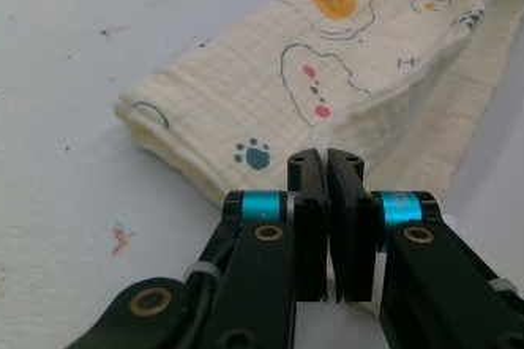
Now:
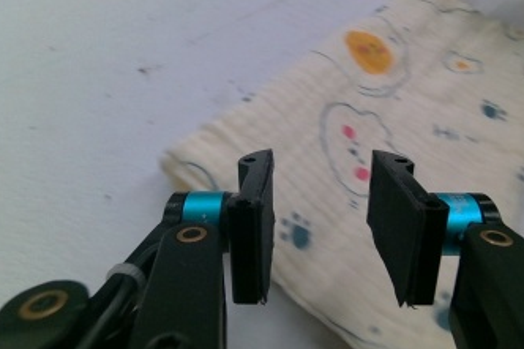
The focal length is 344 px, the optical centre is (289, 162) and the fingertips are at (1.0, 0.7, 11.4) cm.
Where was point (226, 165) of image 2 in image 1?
[177, 100]
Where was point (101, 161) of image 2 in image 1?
[62, 117]
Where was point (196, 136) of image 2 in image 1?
[150, 80]
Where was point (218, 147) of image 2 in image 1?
[170, 86]
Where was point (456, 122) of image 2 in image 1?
[420, 57]
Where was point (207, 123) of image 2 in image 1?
[161, 68]
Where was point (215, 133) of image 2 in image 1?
[169, 75]
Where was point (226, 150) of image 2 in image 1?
[177, 88]
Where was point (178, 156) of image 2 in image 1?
[131, 99]
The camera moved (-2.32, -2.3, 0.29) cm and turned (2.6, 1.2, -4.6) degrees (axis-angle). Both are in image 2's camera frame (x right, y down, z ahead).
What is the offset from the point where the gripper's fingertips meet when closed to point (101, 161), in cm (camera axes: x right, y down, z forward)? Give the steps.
Match in image 1: (62, 117)
Lens distortion: small
Corrected for the turn = (62, 117) rotated by (-2.6, -1.2, 4.6) degrees = (57, 114)
Disparity in y = 114 − 161 = -47 px
Pixels from centre = 114 − 162 = -48 px
Depth = (focal length × move down − pixels from centre × move ahead) / disparity = (344 × (-2.3) − (-48) × 0.29) / (-47) = (-791.2 − (-13.92)) / (-47) = -777.28 / (-47) = 16.5 cm
Right of the camera = (x − centre x) × depth / focal length = (101 − 289) × 16.5 / 344 = -9.0 cm
Down from the camera = (y − centre y) × depth / focal length = (161 − 162) × 16.5 / 344 = 0.0 cm
From the fingertips = (right, down, depth) − fingertips = (-9.0, 0.0, 16.5) − (1.0, 0.7, 11.4) = (-10.0, -0.7, 5.1) cm
Between the fingers? no
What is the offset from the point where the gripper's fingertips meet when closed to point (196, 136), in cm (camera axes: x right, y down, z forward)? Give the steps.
Match in image 1: (150, 80)
Lens distortion: small
Corrected for the turn = (150, 80) rotated by (-2.6, -1.2, 4.6) degrees = (149, 85)
Disparity in y = 85 − 136 = -51 px
Pixels from centre = 85 − 162 = -77 px
Depth = (focal length × move down − pixels from centre × move ahead) / disparity = (344 × (-2.3) − (-77) × 0.29) / (-51) = (-791.2 − (-22.33)) / (-51) = -768.87 / (-51) = 15.1 cm
Right of the camera = (x − centre x) × depth / focal length = (196 − 289) × 15.1 / 344 = -4.1 cm
Down from the camera = (y − centre y) × depth / focal length = (136 − 162) × 15.1 / 344 = -1.1 cm
From the fingertips = (right, down, depth) − fingertips = (-4.1, -1.1, 15.1) − (1.0, 0.7, 11.4) = (-5.1, -1.8, 3.7) cm
Between the fingers? no
